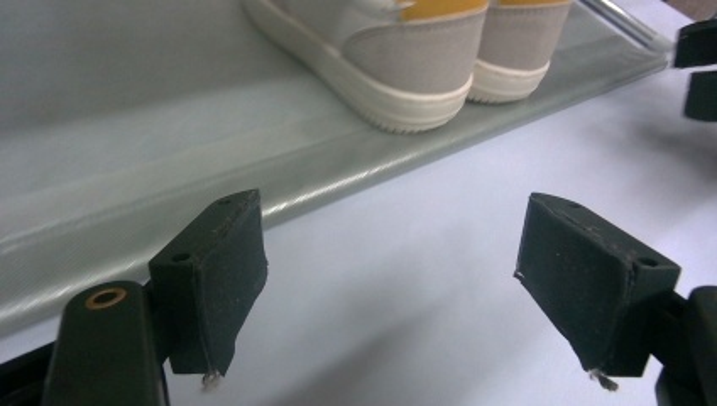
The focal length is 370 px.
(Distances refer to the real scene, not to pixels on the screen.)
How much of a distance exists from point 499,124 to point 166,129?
160mm

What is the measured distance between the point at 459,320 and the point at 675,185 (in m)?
0.16

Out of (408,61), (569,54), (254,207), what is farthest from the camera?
(569,54)

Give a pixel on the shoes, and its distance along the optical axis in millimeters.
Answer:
(398,58), 150 millimeters

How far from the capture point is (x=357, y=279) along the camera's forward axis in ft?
0.44

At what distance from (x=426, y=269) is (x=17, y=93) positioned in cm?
17.7

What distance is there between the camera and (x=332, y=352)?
0.12 m

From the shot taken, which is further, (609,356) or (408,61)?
(408,61)

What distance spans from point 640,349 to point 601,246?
0.02 metres

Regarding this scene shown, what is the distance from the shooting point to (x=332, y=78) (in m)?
0.18

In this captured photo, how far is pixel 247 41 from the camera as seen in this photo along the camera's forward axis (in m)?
0.19

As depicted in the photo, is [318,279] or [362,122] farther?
[362,122]

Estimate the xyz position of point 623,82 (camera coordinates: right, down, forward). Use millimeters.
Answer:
(185, -83, 251)

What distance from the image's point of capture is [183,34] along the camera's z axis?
186mm

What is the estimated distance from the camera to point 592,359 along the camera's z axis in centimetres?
7.1

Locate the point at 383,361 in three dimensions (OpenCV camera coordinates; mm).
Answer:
(9, 52, 119)

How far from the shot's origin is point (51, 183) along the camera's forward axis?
5.02 inches

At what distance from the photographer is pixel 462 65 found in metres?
0.16
